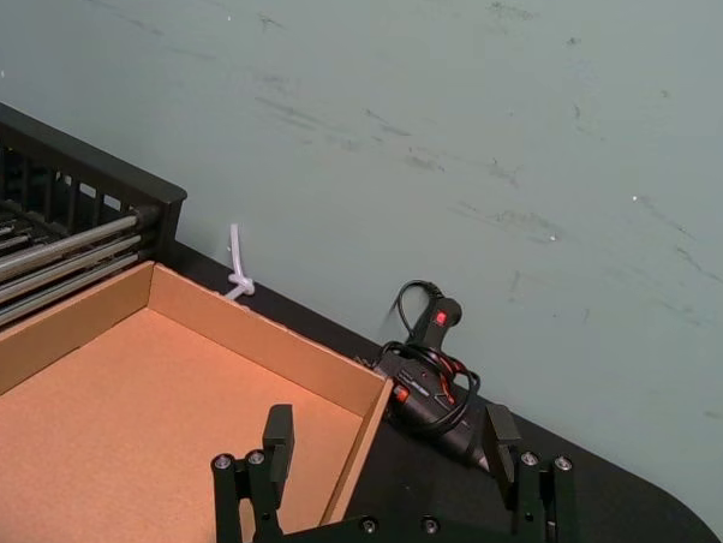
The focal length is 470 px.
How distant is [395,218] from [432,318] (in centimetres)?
9.0

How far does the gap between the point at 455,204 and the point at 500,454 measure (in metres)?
0.25

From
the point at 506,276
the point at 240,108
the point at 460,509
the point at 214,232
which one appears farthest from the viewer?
the point at 214,232

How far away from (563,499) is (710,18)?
314mm

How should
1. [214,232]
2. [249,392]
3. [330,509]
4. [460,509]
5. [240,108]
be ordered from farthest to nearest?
[214,232]
[240,108]
[249,392]
[460,509]
[330,509]

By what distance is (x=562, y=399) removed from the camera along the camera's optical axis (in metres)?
0.40

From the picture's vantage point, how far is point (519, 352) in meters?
0.40

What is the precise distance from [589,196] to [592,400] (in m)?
0.18

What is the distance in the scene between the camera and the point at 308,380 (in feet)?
1.13

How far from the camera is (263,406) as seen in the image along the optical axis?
1.049 ft

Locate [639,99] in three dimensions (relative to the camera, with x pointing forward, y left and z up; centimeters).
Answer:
(31.5, -18.9, 11.7)

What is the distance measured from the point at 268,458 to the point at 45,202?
1.103 feet

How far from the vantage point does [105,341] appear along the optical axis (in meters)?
0.32

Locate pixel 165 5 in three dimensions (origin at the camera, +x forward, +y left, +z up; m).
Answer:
(0.406, 0.167, 0.227)

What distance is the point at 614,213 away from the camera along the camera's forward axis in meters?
0.34

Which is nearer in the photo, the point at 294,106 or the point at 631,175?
the point at 631,175

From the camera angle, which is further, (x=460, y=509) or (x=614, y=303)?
(x=614, y=303)

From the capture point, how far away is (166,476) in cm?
25.3

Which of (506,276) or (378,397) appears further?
(506,276)

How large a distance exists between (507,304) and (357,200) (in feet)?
0.51

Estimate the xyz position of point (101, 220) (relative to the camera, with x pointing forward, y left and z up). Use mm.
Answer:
(368, 201, 39)

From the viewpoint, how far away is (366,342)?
42.9cm

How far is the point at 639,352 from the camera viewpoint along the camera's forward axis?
1.215 feet
